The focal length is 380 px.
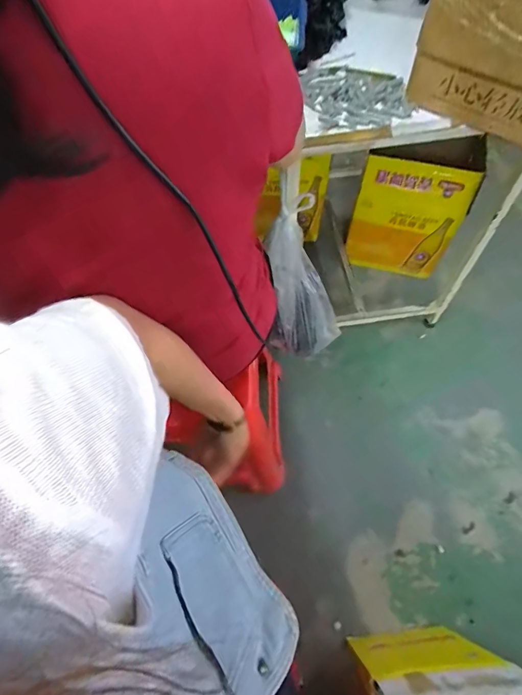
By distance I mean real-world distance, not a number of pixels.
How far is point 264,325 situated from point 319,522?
27.23 inches

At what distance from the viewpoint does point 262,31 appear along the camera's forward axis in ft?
0.930

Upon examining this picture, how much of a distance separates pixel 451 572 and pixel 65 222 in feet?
3.729

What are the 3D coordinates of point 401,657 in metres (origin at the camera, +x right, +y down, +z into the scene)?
(0.252, 0.556, 0.678)

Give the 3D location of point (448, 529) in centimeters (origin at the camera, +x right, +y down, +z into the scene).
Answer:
(49.5, 48.3, 100.1)

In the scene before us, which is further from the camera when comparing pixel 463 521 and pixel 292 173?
pixel 463 521

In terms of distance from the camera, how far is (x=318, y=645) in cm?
85.3

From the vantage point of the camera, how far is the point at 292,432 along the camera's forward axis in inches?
45.58

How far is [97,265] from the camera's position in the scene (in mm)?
332

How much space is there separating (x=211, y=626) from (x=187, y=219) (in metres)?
0.345

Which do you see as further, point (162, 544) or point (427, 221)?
point (427, 221)

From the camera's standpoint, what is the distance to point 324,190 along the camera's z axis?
48.96 inches

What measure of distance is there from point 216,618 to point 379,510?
79.7cm

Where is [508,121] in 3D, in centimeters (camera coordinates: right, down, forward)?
(34.6, -31.6, 52.9)

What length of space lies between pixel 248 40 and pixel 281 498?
1036 mm

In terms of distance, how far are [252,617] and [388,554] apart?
2.356 ft

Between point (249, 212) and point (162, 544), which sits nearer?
point (162, 544)

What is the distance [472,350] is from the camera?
3.575ft

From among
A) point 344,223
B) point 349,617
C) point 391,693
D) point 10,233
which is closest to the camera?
point 10,233

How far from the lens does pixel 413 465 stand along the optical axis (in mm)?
1043

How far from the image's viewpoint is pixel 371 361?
3.947 ft

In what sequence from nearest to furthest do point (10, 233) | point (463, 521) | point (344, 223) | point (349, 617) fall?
point (10, 233) < point (349, 617) < point (463, 521) < point (344, 223)

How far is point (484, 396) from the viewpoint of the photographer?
1065 mm
